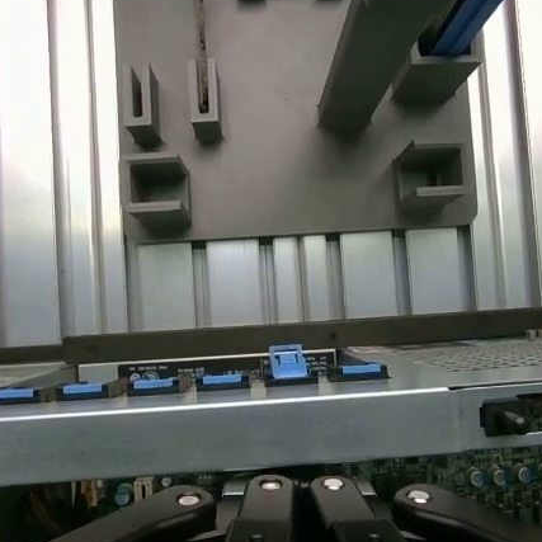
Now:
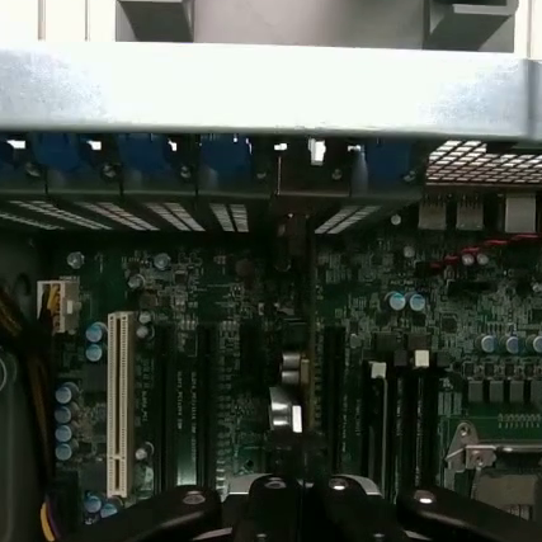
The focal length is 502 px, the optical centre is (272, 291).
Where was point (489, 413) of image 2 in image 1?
hidden
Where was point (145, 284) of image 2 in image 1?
hidden
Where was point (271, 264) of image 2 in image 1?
hidden
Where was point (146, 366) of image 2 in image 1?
hidden
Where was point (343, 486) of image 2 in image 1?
on the gripper
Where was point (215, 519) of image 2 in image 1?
on the gripper
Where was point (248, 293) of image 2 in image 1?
hidden
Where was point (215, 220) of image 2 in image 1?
hidden
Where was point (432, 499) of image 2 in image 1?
on the gripper
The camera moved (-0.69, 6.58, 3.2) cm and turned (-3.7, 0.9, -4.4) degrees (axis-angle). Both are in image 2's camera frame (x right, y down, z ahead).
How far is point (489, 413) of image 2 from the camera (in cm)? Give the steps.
Same point in image 1: hidden, so can't triangulate
Depth by eye ≈ 25.0 cm
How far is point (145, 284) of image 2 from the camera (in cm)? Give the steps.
Same point in image 1: hidden, so can't triangulate
Depth by eye ≈ 24.4 cm
